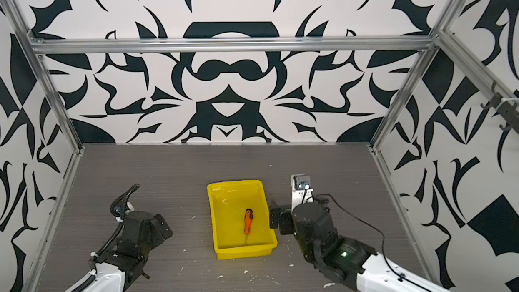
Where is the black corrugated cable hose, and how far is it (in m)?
(91, 272), 0.579 m
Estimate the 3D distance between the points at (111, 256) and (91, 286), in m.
0.11
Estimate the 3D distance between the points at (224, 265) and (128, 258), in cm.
35.5
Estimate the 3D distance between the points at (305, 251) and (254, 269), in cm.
32.6
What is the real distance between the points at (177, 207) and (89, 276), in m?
0.51
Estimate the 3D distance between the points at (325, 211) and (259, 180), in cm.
45.2
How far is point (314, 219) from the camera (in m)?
0.57
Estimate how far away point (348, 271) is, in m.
0.55
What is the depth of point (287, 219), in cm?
71.4
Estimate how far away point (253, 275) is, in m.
0.91
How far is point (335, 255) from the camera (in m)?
0.58
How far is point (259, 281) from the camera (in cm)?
89.6
